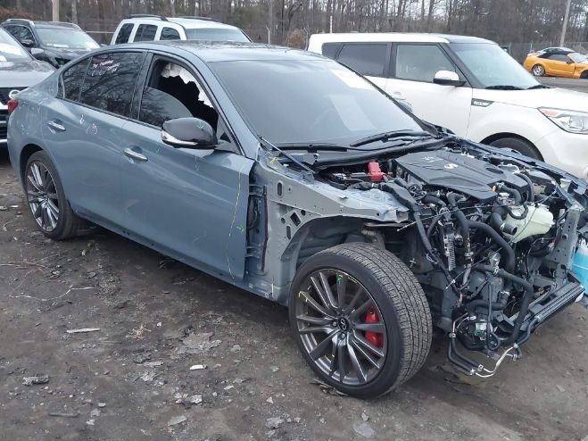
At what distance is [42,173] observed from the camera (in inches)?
218

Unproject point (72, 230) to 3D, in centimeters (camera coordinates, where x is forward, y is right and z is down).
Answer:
(545, -196, 9)

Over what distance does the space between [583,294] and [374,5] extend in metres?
43.1

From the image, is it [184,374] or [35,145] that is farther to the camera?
[35,145]

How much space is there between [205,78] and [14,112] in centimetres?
268

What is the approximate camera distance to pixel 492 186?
3667mm

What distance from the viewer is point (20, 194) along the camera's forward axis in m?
7.15

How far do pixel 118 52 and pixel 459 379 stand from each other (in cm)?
354

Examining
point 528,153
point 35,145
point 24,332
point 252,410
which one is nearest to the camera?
point 252,410

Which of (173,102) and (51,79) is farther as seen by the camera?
(51,79)

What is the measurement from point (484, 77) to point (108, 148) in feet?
16.2

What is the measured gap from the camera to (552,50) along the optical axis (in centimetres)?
3261

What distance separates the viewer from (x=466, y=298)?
3360mm

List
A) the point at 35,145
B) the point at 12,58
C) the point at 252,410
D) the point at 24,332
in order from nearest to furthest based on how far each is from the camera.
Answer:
the point at 252,410
the point at 24,332
the point at 35,145
the point at 12,58

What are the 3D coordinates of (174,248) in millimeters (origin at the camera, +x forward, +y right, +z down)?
(4250, -828, 195)

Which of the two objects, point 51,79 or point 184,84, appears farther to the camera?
point 51,79

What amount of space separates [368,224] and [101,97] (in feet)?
8.66

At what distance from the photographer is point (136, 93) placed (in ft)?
15.0

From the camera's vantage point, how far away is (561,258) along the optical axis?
3807 millimetres

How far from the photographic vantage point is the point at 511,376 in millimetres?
3719

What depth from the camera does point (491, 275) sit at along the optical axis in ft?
10.9

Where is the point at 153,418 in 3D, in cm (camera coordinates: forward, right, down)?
(322, -74, 104)

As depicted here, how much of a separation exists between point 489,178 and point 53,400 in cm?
284
